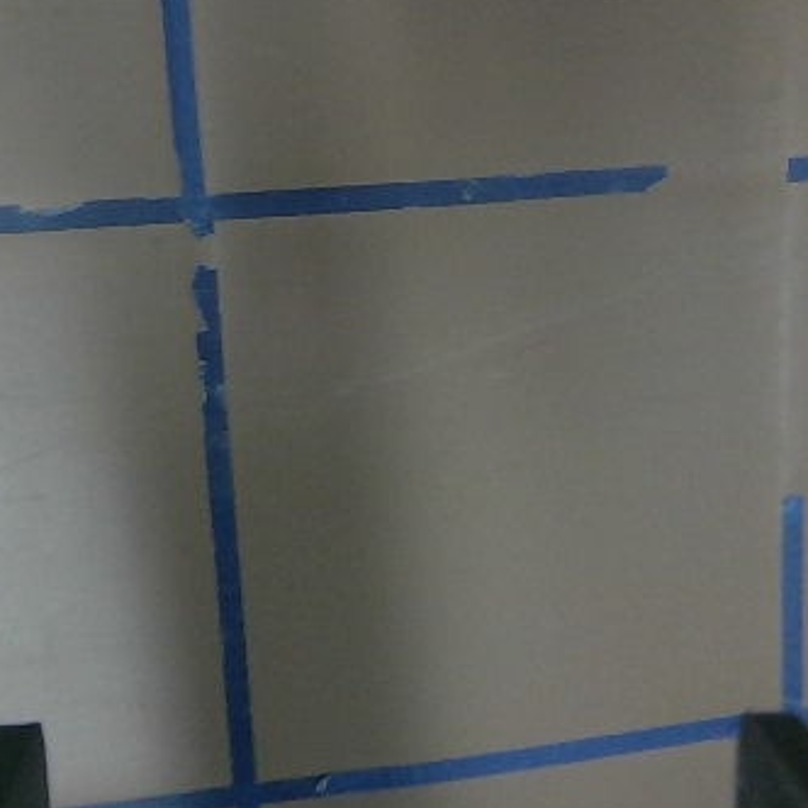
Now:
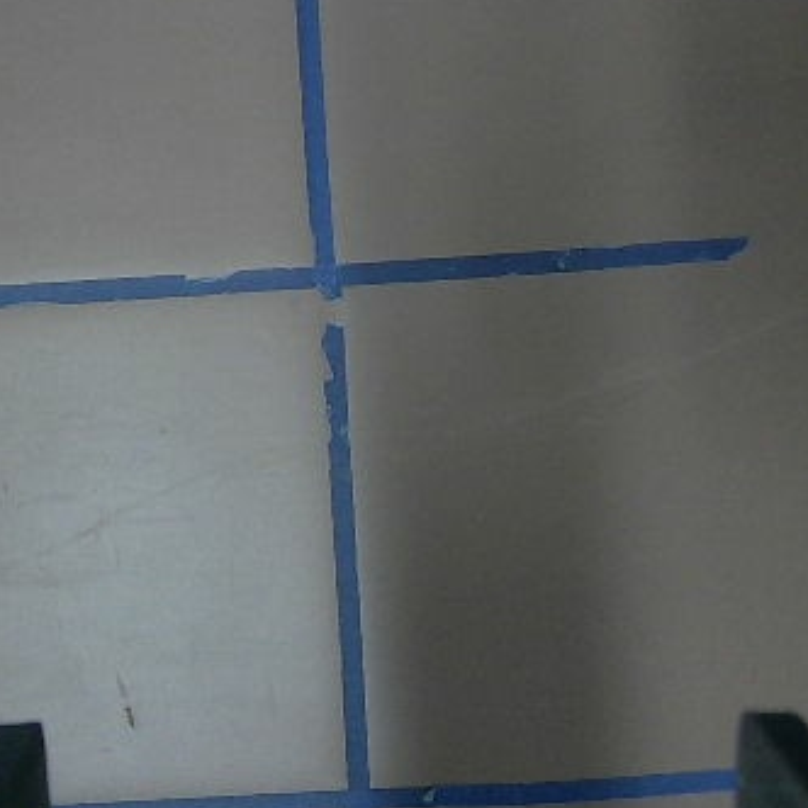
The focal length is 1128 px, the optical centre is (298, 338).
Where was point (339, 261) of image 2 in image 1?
[210, 191]
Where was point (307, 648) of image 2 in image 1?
[180, 637]
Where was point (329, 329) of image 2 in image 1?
[201, 272]
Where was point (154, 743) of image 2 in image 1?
hidden
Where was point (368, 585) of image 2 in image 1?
[249, 563]
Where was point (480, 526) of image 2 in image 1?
[374, 492]
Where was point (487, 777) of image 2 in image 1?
[380, 761]
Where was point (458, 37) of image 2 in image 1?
out of view
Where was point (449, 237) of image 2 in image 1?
[340, 162]
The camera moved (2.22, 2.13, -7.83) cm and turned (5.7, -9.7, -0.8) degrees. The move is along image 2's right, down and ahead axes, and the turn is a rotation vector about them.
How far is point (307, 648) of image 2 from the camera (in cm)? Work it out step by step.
Same point in image 1: (180, 637)
Lens distortion: small
Without the rotation = (180, 637) rotated by (-5.7, 9.7, 0.8) degrees = (366, 759)
Shift in y = 759 - 648 = 111 px
Pixels from centre = 759 - 338 = 421 px
Depth = (focal length * move down - pixels from centre * move ahead) / shift = (1128 * 2.13 - 421 * (-7.83)) / 111 = (2402.64 - (-3296.43)) / 111 = 5699.07 / 111 = 51.3 cm
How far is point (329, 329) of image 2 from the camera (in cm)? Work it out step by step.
Same point in image 1: (201, 272)
Lens distortion: small
Without the rotation = (201, 272) rotated by (-5.7, 9.7, 0.8) degrees = (393, 385)
Shift in x = 393 - 329 = 64 px
Pixels from centre = 393 - 298 = 95 px
Depth = (focal length * move right - pixels from centre * move ahead) / shift = (1128 * 2.22 - 95 * (-7.83)) / 64 = (2504.16 - (-743.85)) / 64 = 3248.01 / 64 = 50.8 cm
